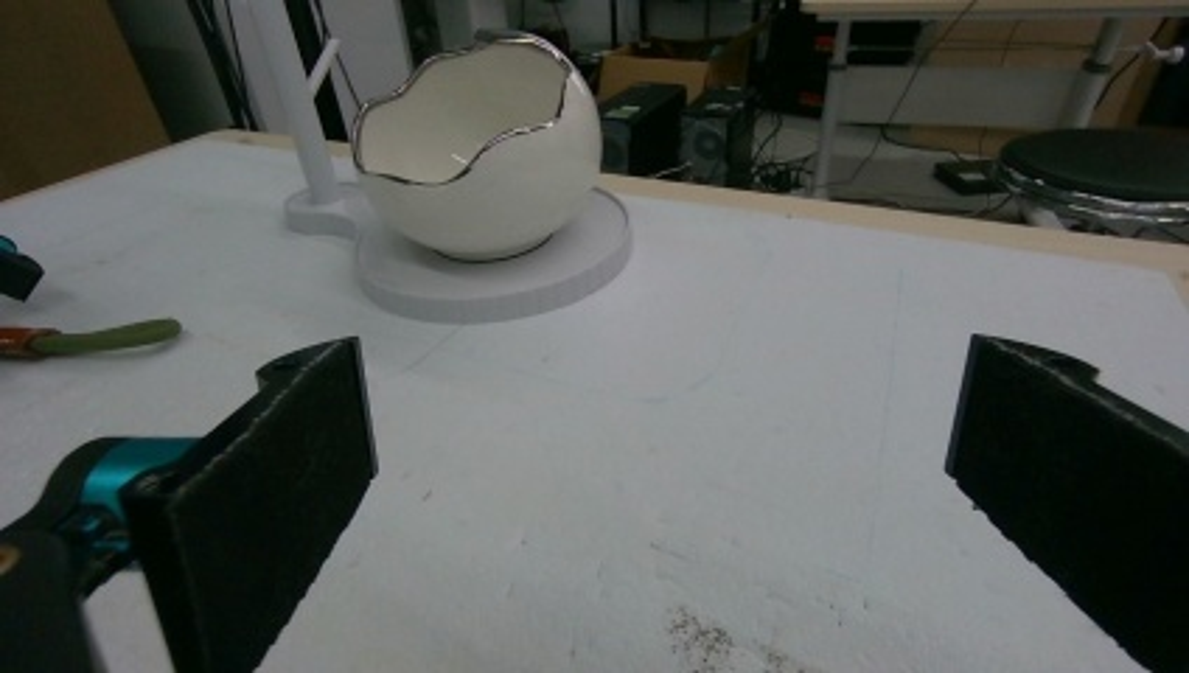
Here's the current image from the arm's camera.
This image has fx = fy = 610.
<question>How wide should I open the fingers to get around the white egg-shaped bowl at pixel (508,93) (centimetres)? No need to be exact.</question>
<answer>12 cm.</answer>
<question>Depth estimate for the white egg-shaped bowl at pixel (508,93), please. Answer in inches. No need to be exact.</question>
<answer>14 in.</answer>
